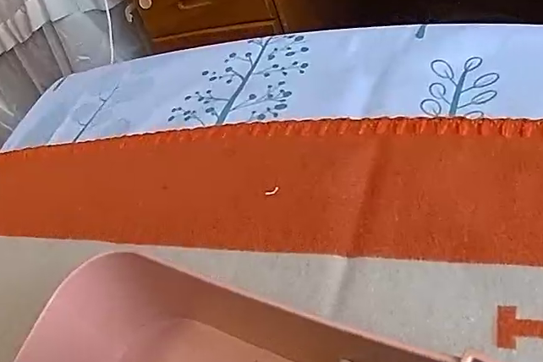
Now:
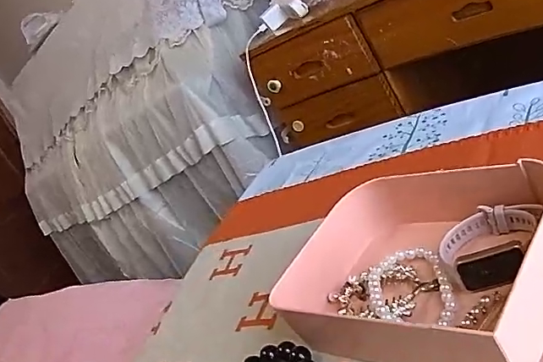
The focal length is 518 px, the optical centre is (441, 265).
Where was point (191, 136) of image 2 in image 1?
[22, 8]
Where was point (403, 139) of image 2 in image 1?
[229, 87]
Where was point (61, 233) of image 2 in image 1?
out of view
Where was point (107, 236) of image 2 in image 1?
out of view
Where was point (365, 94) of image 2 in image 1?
out of view
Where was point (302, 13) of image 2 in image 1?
out of view
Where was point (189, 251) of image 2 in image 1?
hidden
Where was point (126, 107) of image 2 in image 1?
out of view
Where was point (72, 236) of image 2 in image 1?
out of view
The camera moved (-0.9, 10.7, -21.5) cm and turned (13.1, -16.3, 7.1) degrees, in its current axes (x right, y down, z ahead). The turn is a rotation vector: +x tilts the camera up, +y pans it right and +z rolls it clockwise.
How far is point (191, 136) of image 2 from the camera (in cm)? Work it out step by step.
Same point in image 1: (22, 8)
Lens distortion: too large to triangulate
Depth by eye ~ 125.3 cm
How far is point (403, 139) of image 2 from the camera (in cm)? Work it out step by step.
Same point in image 1: (229, 87)
Lens distortion: too large to triangulate
Depth by eye ~ 53.3 cm
